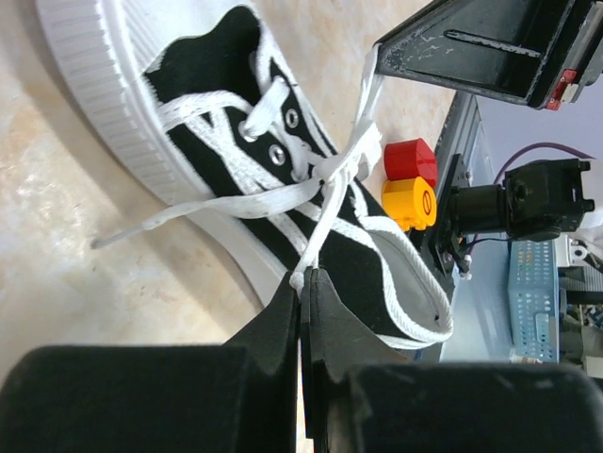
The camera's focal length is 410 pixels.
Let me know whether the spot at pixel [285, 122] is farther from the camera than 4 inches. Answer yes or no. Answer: yes
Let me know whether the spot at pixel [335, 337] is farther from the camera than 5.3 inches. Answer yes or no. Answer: no
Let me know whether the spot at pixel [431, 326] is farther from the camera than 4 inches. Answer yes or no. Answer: yes
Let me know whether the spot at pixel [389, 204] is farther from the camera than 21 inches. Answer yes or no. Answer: no
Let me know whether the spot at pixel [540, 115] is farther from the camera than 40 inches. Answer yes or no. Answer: no
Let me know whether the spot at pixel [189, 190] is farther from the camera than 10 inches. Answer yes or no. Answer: no
